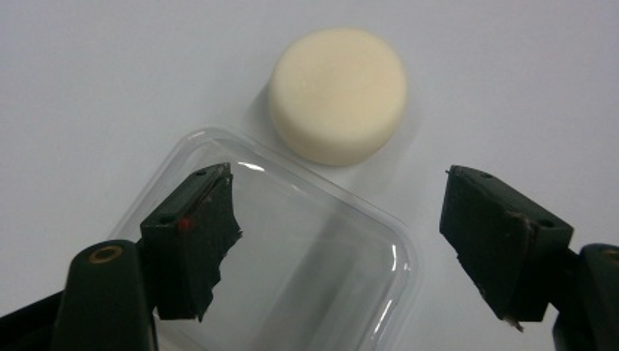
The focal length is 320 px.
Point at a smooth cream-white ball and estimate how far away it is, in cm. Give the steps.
Position in the image: (337, 78)
Endpoints: (269, 96), (405, 96)
Span in the image = 405 - 269 = 136 px
Actual span ≈ 6.3 cm
Depth = focal length * actual span / span in the image = 320 * 6.3 / 136 = 14.8 cm
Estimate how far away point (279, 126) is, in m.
0.150
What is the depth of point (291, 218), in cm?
16.5
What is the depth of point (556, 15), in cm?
19.9
